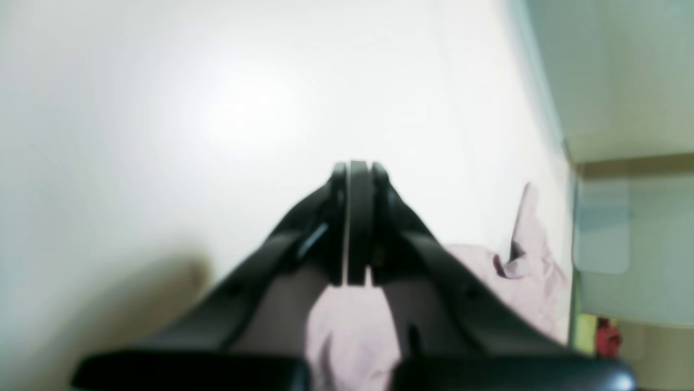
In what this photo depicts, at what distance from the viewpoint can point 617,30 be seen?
0.504 metres

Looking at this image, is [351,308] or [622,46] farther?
[622,46]

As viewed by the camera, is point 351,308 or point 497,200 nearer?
point 351,308

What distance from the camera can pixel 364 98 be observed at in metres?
0.257

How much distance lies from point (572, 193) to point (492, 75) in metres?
0.498

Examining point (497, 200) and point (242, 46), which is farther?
point (497, 200)

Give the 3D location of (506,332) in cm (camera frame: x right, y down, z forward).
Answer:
(2.9, 2.5, 5.5)

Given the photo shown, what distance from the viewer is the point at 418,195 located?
0.302 meters

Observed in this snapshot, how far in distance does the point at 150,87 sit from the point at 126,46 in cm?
2.1

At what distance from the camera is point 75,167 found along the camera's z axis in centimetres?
13.0

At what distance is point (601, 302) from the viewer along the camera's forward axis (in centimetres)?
70.5

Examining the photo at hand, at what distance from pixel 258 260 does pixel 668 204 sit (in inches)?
39.91

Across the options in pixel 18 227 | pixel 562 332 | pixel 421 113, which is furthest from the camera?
pixel 562 332

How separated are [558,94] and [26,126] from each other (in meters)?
0.792

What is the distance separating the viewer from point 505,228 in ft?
1.461

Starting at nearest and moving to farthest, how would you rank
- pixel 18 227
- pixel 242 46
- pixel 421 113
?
pixel 18 227, pixel 242 46, pixel 421 113

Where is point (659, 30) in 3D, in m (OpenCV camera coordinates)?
(0.518, -0.284, 0.484)

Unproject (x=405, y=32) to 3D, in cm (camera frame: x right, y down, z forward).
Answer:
(5.4, -17.1, 30.3)

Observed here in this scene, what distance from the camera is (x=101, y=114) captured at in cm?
13.7

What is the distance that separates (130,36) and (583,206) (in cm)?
101.3

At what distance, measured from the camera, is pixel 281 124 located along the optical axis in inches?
7.93

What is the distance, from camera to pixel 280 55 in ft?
0.668

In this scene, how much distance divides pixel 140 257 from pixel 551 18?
69.4cm
